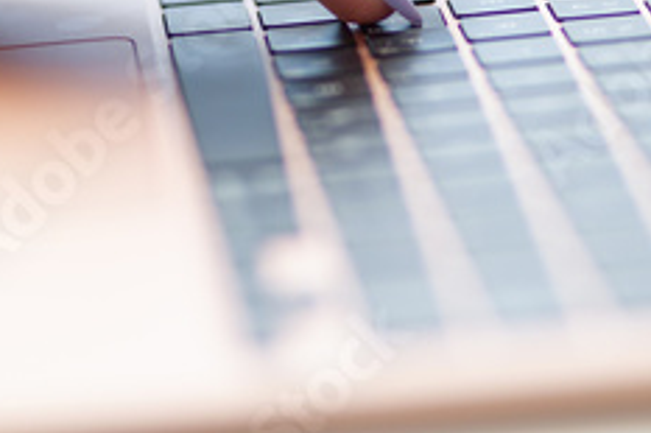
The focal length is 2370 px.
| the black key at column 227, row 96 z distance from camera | 0.507 m |
